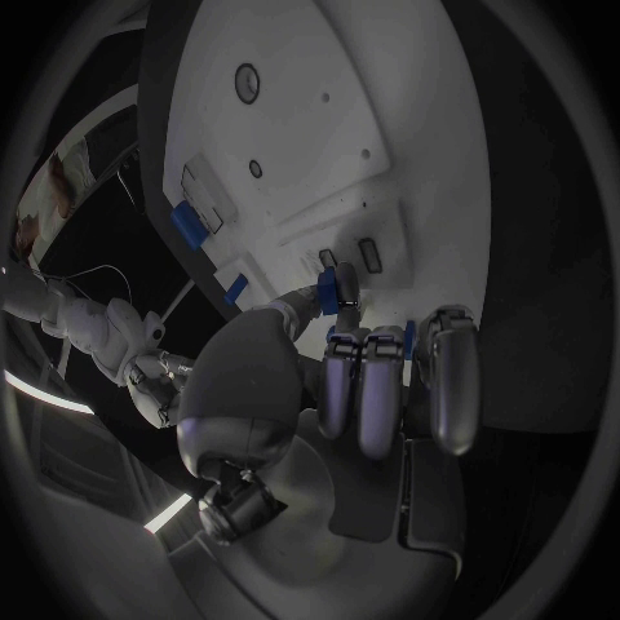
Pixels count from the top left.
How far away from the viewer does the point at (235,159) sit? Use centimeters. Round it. 12 centimeters
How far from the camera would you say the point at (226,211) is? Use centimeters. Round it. 16 centimeters
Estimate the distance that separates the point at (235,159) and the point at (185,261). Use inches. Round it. 20 inches
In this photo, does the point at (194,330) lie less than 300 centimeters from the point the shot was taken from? yes
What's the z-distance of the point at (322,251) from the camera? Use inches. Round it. 5 inches
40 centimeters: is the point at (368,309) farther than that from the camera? no
